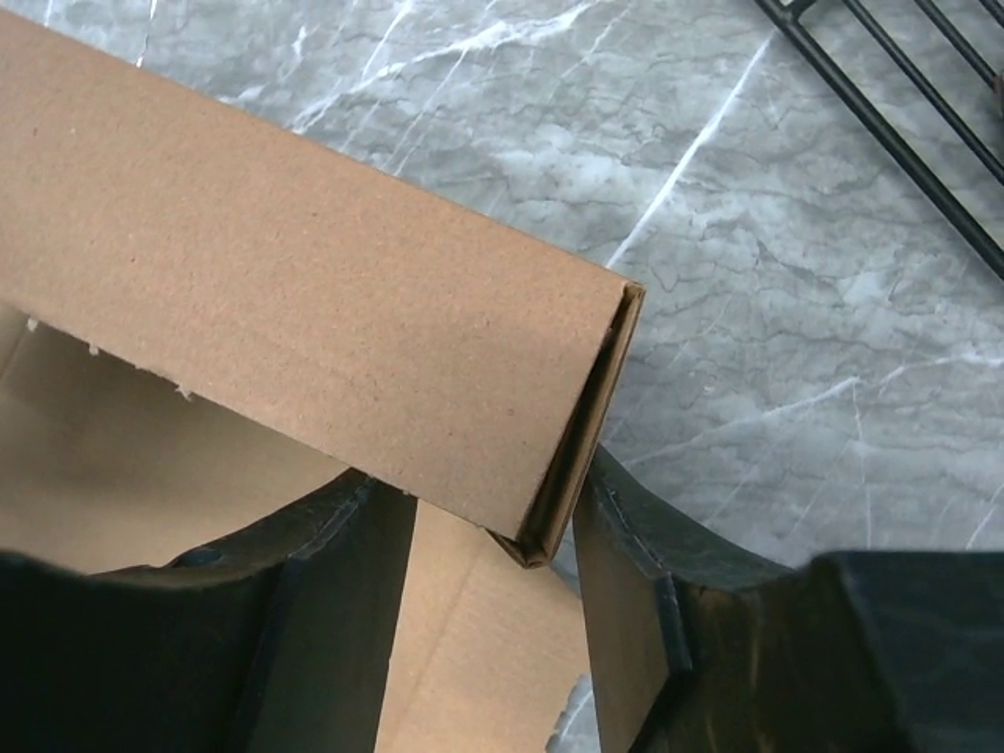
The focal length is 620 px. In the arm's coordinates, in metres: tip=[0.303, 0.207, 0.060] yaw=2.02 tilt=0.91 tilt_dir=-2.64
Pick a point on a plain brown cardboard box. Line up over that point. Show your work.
Plain brown cardboard box: pixel (123, 474)
Where the gripper would land: (491, 449)
Offset right in the picture ≈ -0.130 m
Offset up in the picture ≈ -0.013 m
Picture right, in the arm's axes = (cos(yaw), sin(yaw)) = (cos(2.02), sin(2.02)) = (-0.434, 0.901)
Picture up, in the arm's axes = (-sin(yaw), cos(yaw)) = (-0.901, -0.434)
Move = offset right × picture right + offset up × picture up = -0.130 × (-0.434, 0.901) + (-0.013) × (-0.901, -0.434) = (0.068, -0.111) m
Target = tip + move = (0.303, 0.207) + (0.068, -0.111) = (0.371, 0.096) m
Distance to move = √(0.068² + (-0.111)²) = 0.130 m
Lined up to begin with (within 0.02 m)? 0.130 ≥ 0.02, so no
